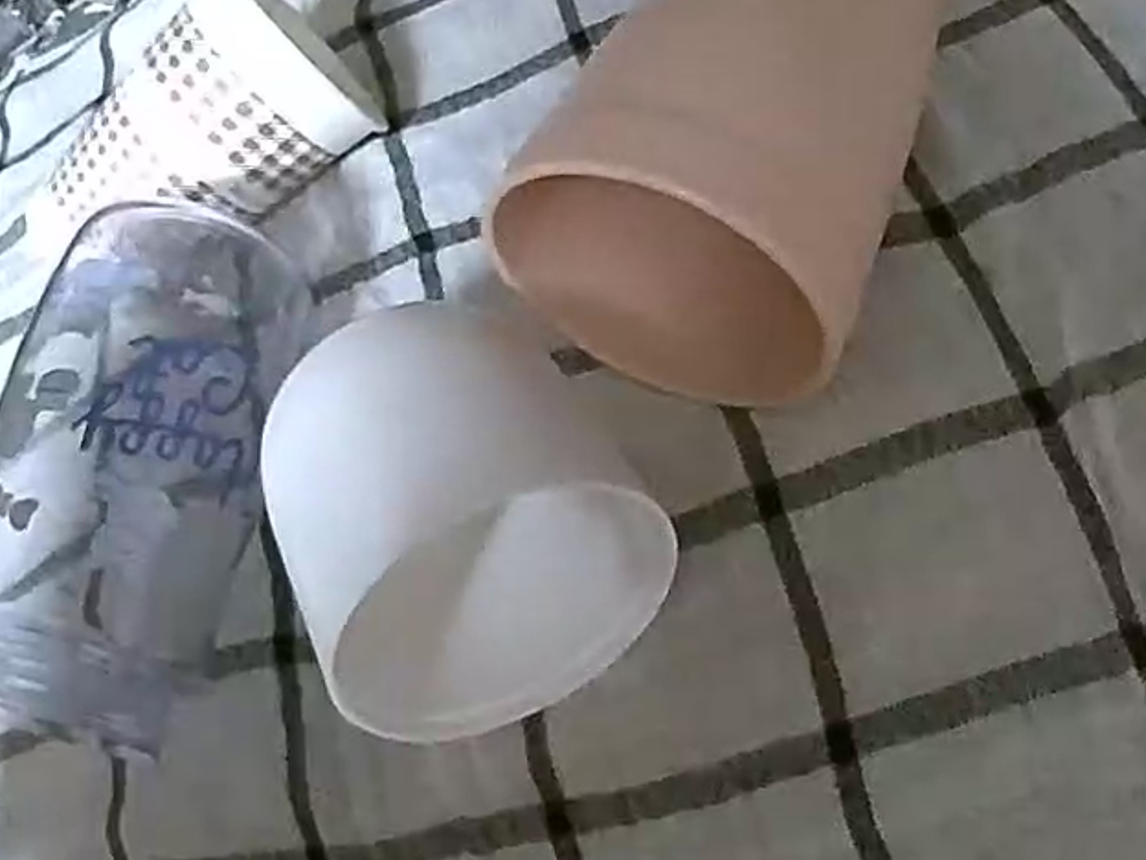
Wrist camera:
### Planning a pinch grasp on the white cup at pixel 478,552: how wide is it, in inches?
2.4

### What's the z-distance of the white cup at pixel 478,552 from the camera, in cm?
19.4

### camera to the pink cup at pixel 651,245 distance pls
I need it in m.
0.226

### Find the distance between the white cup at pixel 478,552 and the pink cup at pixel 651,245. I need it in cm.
7.9

